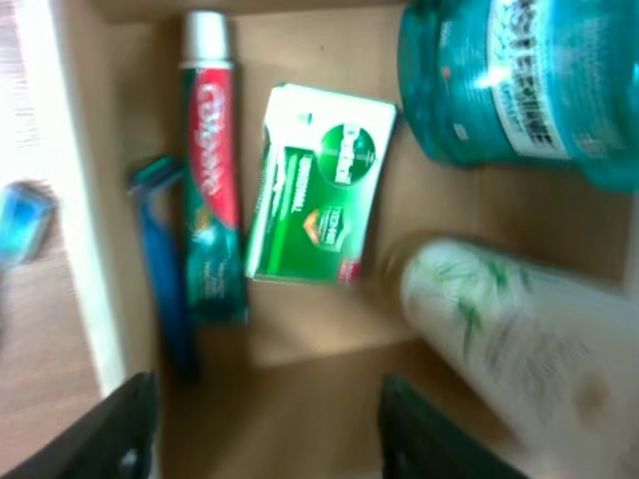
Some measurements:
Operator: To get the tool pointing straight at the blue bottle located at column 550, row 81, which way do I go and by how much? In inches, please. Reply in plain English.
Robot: Shift 3.2 inches to the right and 2.3 inches up.
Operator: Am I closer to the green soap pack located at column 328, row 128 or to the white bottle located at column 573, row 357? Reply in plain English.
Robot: Closer one's the white bottle.
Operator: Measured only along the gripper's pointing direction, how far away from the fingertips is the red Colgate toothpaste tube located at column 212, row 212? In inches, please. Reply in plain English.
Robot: 4.5 inches.
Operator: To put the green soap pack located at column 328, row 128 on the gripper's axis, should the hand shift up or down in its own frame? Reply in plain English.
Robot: In the end effector's frame, pointing straight at the green soap pack located at column 328, row 128 requires the gripper to move up.
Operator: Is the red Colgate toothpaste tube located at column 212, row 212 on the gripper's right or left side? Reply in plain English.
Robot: Pretty sure it's left.
